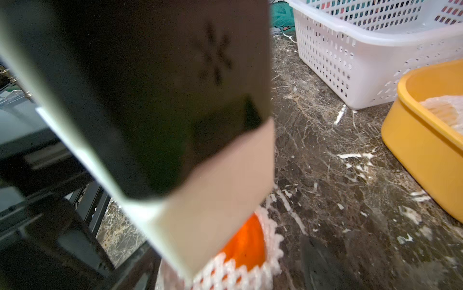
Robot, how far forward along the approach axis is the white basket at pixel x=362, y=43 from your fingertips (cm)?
13.9 centimetres.

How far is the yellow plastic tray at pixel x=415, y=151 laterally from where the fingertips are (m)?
0.180 metres right.

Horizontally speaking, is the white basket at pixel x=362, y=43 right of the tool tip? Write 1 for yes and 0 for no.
1

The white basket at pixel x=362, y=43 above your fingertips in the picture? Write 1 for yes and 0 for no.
1.

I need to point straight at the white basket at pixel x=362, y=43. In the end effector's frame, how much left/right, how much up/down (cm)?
14.0 centimetres right / 10.4 centimetres up.

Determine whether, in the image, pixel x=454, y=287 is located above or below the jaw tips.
Below.

